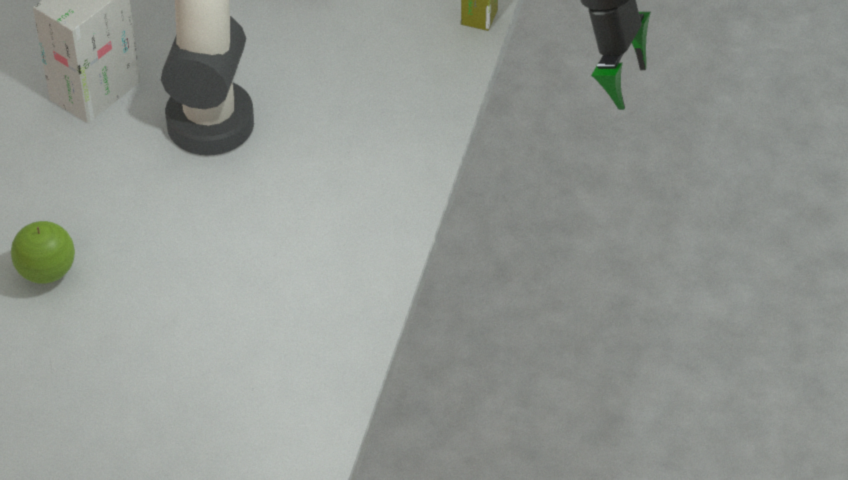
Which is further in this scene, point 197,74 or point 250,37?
point 250,37

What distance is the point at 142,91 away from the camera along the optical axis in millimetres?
2789

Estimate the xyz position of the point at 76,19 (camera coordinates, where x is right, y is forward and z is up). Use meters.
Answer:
(-0.433, 2.637, 0.275)

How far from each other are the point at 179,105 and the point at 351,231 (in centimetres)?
29.3

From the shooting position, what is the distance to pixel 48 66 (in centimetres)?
272.3

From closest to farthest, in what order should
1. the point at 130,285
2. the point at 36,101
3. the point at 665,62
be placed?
the point at 130,285 < the point at 36,101 < the point at 665,62

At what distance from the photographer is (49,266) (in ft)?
8.292

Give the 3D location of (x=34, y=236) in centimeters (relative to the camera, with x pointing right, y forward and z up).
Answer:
(-46.6, 252.9, 0.4)

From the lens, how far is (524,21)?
4061 mm

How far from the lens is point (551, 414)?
11.317 ft

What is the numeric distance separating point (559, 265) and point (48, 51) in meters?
1.230

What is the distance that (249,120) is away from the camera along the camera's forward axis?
106.80 inches

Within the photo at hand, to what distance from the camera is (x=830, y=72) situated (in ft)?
13.035

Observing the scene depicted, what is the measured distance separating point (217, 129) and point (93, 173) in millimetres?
167

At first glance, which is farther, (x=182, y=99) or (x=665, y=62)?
(x=665, y=62)

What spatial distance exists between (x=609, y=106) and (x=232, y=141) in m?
1.349

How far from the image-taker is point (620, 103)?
2.509 metres

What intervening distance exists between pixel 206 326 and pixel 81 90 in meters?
0.386

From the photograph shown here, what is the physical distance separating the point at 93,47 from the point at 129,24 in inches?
2.56

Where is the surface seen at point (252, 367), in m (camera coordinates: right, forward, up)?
(-0.202, 2.490, -0.150)

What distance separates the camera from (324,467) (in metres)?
2.396

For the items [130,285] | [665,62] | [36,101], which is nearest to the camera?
[130,285]
